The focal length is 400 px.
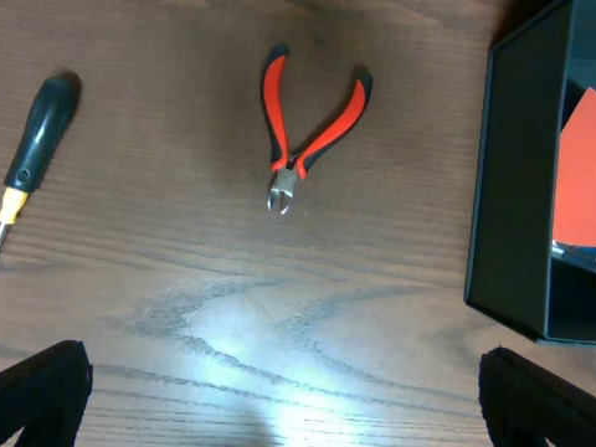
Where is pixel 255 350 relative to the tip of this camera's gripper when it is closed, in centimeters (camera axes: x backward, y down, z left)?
(-18.5, 5.5, 2.7)

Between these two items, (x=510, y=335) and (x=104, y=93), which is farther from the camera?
(x=510, y=335)

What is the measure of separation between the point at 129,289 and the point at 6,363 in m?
0.10

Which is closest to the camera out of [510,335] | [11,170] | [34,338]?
[11,170]

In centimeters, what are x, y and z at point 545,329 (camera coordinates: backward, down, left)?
(-20.9, 5.5, -12.7)

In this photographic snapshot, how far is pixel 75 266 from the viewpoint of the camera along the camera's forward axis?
26.9 centimetres

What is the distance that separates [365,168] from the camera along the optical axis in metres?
0.28

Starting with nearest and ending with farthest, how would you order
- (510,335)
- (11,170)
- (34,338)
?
(11,170)
(34,338)
(510,335)

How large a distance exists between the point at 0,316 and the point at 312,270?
0.21 m

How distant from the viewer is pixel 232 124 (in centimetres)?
27.3

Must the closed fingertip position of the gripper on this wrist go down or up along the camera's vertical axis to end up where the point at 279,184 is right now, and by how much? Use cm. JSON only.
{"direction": "up", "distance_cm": 6.0}

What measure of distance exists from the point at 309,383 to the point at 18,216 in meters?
0.23

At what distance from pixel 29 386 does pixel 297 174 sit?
0.21 metres

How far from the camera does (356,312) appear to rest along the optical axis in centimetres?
28.4

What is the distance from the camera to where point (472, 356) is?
291mm

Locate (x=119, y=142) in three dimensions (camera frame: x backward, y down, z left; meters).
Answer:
(-0.268, -0.055, 0.120)

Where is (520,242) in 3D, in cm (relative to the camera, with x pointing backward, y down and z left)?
(-23.1, 1.1, -12.6)

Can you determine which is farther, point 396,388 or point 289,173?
point 396,388

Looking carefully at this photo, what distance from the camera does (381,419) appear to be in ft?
0.95

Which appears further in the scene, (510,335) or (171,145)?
(510,335)

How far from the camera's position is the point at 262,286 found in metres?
0.28

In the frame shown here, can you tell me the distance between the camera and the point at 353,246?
282mm

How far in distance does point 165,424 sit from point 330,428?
116mm

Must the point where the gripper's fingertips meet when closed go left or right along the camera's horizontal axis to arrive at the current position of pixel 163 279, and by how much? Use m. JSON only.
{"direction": "left", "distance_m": 0.089}

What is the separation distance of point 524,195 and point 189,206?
0.21 metres

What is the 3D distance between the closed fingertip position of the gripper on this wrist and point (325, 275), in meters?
0.19

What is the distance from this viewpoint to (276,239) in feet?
0.91
